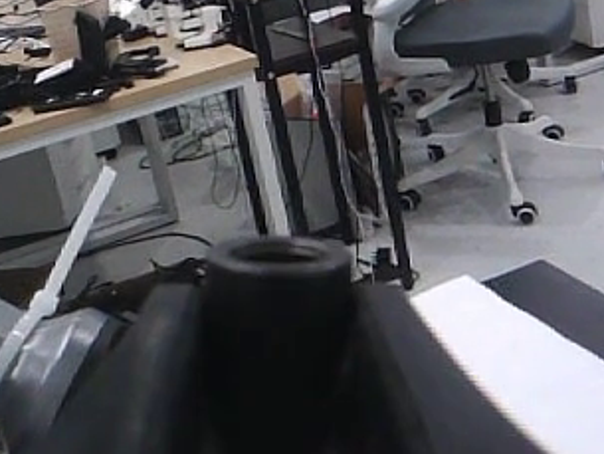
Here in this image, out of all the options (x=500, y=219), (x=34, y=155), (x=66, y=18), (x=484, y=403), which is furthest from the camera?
(x=34, y=155)

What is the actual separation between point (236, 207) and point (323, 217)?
0.525 m

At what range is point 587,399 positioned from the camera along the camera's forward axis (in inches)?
29.68

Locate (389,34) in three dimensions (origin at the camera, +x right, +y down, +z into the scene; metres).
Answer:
(0.245, -0.534, 2.674)

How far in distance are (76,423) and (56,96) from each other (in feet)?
6.124

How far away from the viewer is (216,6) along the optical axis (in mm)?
2080

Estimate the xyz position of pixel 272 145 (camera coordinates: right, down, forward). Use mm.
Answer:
(-63, -172, 2070)

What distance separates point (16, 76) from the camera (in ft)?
6.509

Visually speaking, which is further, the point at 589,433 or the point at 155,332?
the point at 589,433

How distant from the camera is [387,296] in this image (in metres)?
0.116

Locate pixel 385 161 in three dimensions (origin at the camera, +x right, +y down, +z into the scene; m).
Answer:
(0.214, -0.168, 2.503)

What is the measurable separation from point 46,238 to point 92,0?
134.7 cm

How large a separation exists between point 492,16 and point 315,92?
62.6 centimetres

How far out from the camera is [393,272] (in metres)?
2.488

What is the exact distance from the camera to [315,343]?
0.361ft

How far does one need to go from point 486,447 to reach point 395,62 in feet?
8.815

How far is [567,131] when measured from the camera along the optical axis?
3201mm

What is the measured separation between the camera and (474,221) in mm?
2739

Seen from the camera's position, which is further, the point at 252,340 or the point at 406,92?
the point at 406,92

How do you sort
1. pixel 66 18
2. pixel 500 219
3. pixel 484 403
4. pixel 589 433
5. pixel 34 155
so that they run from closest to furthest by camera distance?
pixel 484 403, pixel 589 433, pixel 66 18, pixel 500 219, pixel 34 155

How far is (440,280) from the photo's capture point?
8.074 feet

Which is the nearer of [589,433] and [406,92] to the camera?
[589,433]

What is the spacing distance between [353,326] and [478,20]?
2.768 meters
